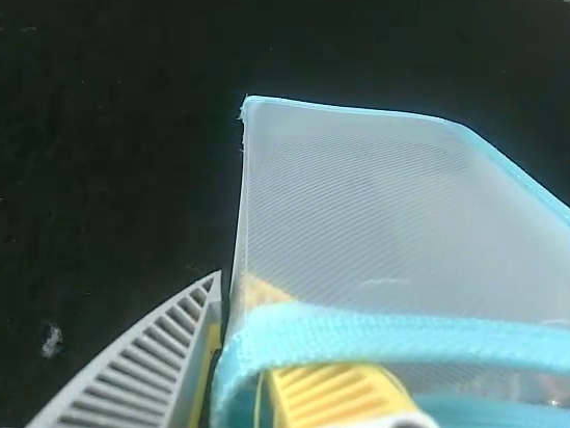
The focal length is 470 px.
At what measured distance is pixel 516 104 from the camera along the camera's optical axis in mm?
358

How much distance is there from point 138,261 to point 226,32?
0.541 ft

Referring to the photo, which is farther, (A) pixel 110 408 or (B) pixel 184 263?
(B) pixel 184 263

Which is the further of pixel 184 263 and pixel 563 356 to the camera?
pixel 184 263

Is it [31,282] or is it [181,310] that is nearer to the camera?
[181,310]

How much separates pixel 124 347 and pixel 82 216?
0.153 metres

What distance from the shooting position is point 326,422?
0.277 ft

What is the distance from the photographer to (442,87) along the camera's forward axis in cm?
34.7

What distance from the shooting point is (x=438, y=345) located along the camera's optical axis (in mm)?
107

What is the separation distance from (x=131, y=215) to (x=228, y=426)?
0.157m

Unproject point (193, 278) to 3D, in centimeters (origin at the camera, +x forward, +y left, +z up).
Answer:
(24.1, 4.7, -3.3)

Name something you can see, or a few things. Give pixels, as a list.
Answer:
- blue pouch (395, 238)

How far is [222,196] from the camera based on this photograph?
264 millimetres

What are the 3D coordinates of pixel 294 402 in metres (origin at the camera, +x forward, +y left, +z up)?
(0.090, -0.002, -0.036)

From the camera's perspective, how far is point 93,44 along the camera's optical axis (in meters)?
0.281

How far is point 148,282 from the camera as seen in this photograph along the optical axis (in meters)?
0.235

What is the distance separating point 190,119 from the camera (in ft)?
0.915

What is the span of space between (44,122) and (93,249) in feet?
0.256
